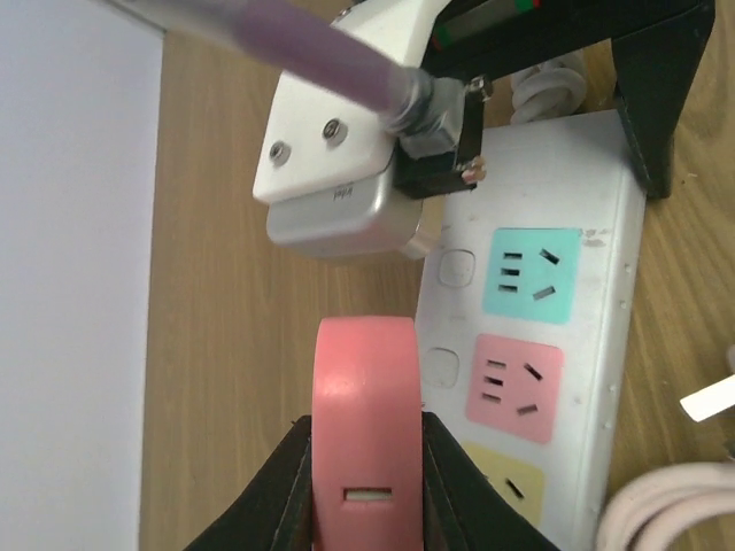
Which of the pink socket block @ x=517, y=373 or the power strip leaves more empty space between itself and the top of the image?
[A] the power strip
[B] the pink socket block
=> [B]
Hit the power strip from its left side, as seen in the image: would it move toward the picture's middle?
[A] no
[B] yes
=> [A]
